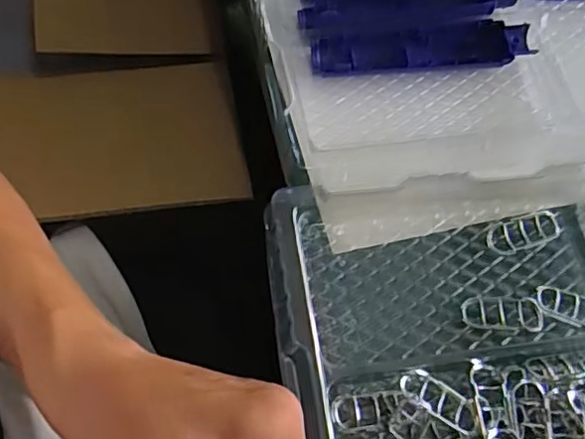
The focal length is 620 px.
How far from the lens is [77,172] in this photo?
75.5 centimetres

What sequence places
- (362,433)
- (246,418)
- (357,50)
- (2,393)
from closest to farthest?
1. (246,418)
2. (2,393)
3. (362,433)
4. (357,50)

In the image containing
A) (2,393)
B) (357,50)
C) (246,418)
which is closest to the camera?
(246,418)

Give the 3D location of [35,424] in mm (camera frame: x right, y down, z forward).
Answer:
(-133, 106, 315)

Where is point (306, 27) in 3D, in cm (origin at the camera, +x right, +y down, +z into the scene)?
(1.1, -14.7, 47.1)

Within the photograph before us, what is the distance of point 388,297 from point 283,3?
252 mm

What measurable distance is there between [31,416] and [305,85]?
0.291 meters

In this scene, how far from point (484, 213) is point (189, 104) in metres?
0.382

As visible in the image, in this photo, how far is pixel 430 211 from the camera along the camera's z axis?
1.392 feet

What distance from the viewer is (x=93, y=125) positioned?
2.371ft

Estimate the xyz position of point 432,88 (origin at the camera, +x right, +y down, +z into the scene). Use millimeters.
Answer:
(107, -100, 475)

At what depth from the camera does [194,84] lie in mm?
672

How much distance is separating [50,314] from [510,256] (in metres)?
0.294

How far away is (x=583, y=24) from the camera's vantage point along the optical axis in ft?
1.699

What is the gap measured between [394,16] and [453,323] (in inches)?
9.43

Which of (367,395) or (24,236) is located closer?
(24,236)

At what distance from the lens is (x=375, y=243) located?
41.7cm

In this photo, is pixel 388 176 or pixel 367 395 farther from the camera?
pixel 388 176

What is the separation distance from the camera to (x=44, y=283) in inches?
11.64

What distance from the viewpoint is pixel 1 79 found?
690 mm

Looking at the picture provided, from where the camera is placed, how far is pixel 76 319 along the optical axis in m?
0.285

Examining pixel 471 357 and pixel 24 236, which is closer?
pixel 24 236

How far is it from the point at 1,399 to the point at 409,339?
23.7 cm
